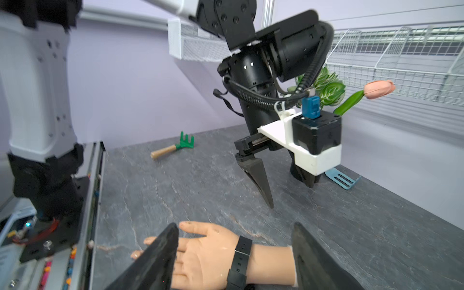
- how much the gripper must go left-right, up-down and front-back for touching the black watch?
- 3 millimetres to the right, then 160 millimetres down, then 55 millimetres forward
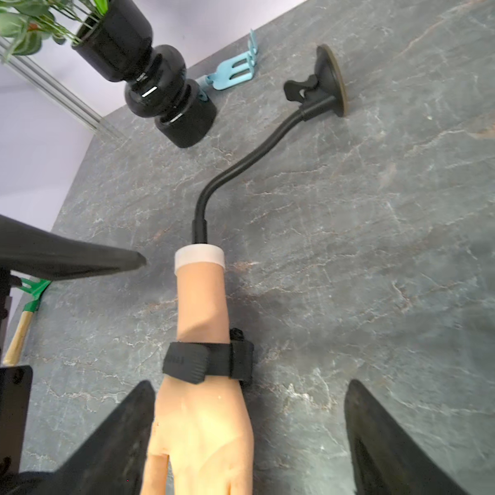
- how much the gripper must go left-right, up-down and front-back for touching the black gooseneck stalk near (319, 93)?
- 74 millimetres to the right, then 87 millimetres up, then 261 millimetres forward
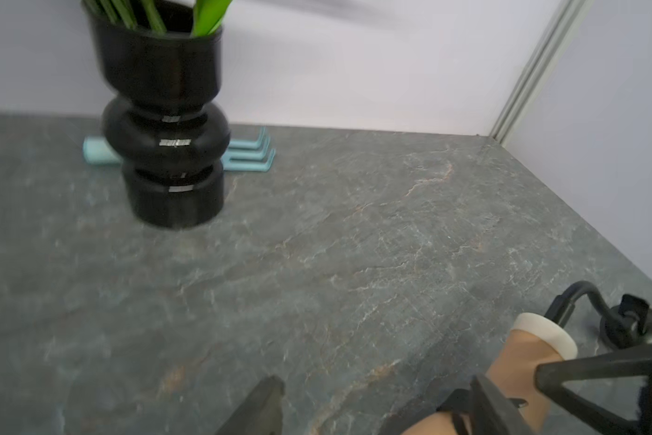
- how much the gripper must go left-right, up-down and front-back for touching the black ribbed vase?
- 173 millimetres to the left, then 27 millimetres up, then 209 millimetres forward
